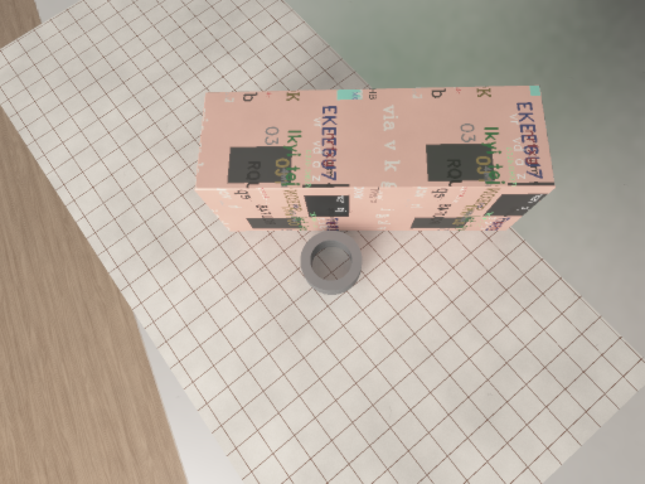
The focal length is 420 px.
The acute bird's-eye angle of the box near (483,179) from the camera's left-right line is 1 degree.
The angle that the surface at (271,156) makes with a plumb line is 90 degrees.
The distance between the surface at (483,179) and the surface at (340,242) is 0.114 m.
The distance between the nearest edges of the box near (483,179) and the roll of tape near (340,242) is 0.006 m.
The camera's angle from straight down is 17 degrees.
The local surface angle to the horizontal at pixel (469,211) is 90 degrees.
